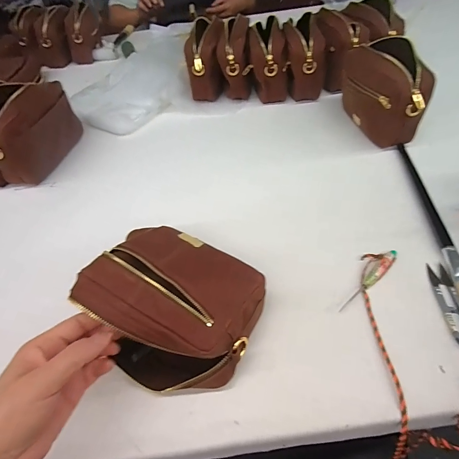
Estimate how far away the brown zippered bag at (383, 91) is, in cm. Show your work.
Edge pixels: (388, 36), (388, 147)
Real size ≈ 19.4 cm
Size in pixels = 147 − 36 = 111 px
Focal length ≈ 300 px
Distance = focal length × real size ÷ size in pixels = 300 × 19.4 ÷ 111 = 52.4 cm
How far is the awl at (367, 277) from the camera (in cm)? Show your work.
Edge pixels: (395, 250), (339, 312)
Real size ≈ 10.0 cm
Size in pixels = √((395 − 339)² + (312 − 250)²) = 84 px
Distance = focal length × real size ÷ size in pixels = 300 × 10.0 ÷ 84 = 35.7 cm
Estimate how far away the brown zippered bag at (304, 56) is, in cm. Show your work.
Edge pixels: (305, 12), (314, 100)
Real size ≈ 19.2 cm
Size in pixels = √((314 − 305)² + (100 − 12)²) = 88 px
Distance = focal length × real size ÷ size in pixels = 300 × 19.2 ÷ 88 = 65.5 cm
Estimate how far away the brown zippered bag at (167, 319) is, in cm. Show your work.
Edge pixels: (79, 272), (243, 354)
Real size ≈ 19.1 cm
Size in pixels = √((243 − 79)² + (354 − 272)²) = 183 px
Distance = focal length × real size ÷ size in pixels = 300 × 19.1 ÷ 183 = 31.3 cm
